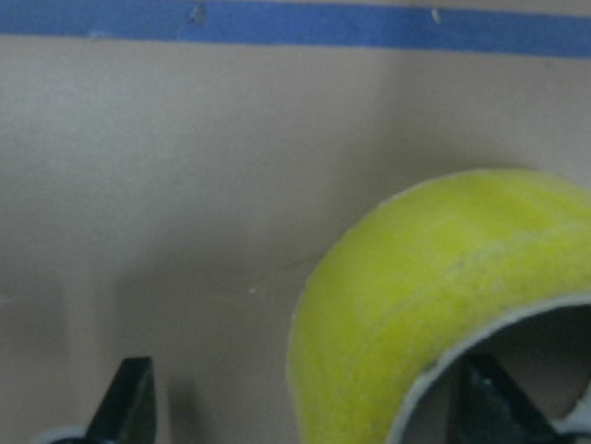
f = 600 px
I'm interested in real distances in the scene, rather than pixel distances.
the spot at column 543, row 357 ↔ the spot at column 545, row 83 distance:
7.9 centimeters
nearer of the spot at column 442, row 184 and the spot at column 124, row 380:
The spot at column 124, row 380
lens-to-spot at column 108, row 204 distance:
15.0 centimeters
the spot at column 545, row 83 depth from viewpoint:
15.4 centimeters
straight-line distance the spot at column 442, row 184 to the spot at column 510, row 58:
3.5 centimeters
measured depth of the spot at column 543, row 357:
17.7 centimeters
the spot at column 510, row 58 distance to camera:
15.1 centimeters
